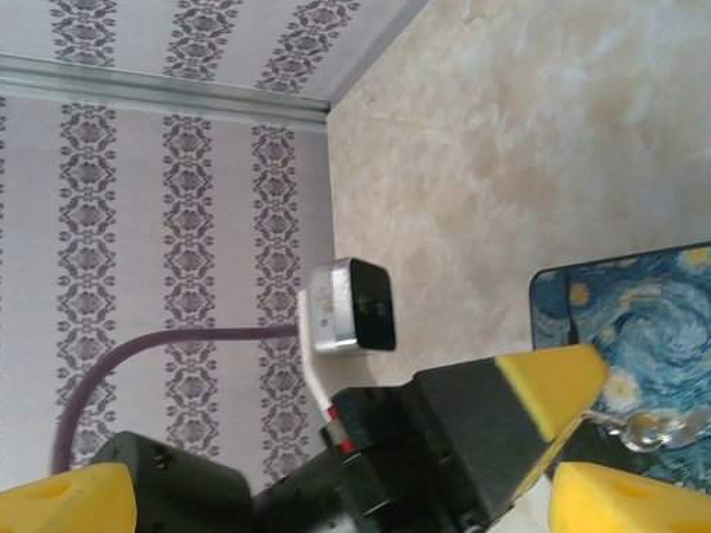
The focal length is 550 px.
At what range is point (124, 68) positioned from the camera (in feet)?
2.46

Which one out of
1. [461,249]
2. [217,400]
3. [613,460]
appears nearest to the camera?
[613,460]

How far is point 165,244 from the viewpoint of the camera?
77.0 centimetres

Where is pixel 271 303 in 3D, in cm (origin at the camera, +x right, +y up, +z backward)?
(-12.7, -5.6, -82.0)

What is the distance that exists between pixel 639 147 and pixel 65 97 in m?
0.71

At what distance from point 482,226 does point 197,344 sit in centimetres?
45.1

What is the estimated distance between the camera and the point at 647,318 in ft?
0.88

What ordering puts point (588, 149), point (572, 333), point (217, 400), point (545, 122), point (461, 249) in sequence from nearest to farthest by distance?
point (572, 333) < point (588, 149) < point (545, 122) < point (461, 249) < point (217, 400)

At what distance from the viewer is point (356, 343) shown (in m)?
0.23

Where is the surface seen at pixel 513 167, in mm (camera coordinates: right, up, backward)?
(133, 83, -468)

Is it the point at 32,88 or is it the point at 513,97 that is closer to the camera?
the point at 513,97

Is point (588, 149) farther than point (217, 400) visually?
No

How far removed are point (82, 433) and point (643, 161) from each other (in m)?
0.69

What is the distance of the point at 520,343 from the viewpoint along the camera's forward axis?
456mm

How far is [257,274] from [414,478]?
0.64m

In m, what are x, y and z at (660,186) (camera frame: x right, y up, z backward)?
(0.190, 0.049, -0.345)

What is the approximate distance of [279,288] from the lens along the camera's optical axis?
0.83 meters

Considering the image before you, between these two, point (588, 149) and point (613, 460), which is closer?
point (613, 460)

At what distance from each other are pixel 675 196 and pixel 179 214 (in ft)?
2.09

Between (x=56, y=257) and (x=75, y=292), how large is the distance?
52mm

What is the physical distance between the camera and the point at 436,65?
22.56 inches

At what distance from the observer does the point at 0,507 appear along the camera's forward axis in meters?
0.07

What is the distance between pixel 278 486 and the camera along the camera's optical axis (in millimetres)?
253
